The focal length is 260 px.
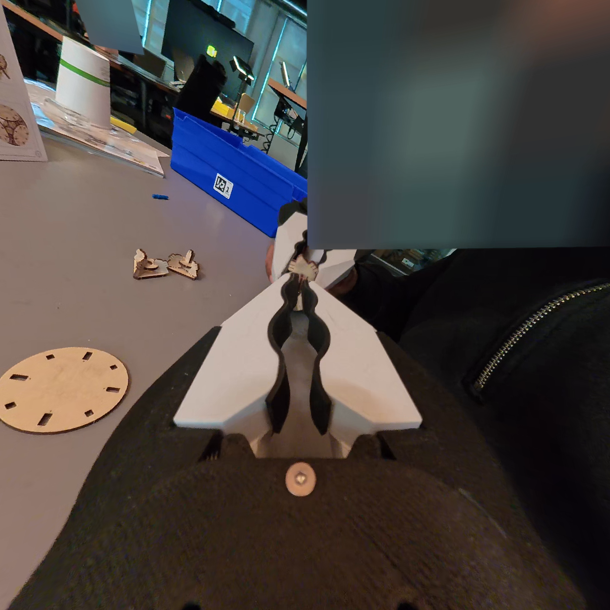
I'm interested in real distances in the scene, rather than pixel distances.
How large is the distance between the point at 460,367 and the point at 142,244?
323mm

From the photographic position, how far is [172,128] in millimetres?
1988

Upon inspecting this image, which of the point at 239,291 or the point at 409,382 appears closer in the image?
the point at 409,382

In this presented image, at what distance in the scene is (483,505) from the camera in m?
0.050

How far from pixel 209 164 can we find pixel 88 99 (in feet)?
0.799

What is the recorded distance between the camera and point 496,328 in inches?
7.31

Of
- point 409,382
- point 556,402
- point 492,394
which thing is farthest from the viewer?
point 492,394

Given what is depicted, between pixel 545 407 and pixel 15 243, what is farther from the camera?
pixel 15 243

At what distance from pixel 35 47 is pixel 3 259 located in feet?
9.032

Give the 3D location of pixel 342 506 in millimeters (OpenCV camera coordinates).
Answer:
(7, 37, 47)

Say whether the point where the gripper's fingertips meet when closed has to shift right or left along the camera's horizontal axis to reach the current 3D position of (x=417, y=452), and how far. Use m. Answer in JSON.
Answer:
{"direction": "right", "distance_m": 0.026}

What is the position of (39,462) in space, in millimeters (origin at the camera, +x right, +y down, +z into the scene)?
(-117, 69, 113)

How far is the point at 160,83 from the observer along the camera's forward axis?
213.6 centimetres

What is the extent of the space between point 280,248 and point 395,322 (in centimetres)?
21.5

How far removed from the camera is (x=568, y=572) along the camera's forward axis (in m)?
0.116

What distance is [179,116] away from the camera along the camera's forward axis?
0.477 meters

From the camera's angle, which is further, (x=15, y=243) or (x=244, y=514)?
(x=15, y=243)

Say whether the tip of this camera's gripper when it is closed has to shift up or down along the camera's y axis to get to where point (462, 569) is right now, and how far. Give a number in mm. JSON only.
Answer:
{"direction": "down", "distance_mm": 56}

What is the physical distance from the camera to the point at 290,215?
0.225 m

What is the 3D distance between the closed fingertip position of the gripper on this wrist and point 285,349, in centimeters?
11.9

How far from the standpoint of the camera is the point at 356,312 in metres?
0.337

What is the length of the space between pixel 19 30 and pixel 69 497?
9.396 feet

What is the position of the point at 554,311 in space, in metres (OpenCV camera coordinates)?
(0.151, 0.004, 0.155)

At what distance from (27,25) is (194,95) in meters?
0.932

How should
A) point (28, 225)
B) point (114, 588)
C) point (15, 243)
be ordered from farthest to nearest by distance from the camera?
point (28, 225)
point (15, 243)
point (114, 588)

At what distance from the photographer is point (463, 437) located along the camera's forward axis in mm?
61

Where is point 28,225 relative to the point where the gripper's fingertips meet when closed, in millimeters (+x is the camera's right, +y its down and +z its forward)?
(-235, -53, 65)
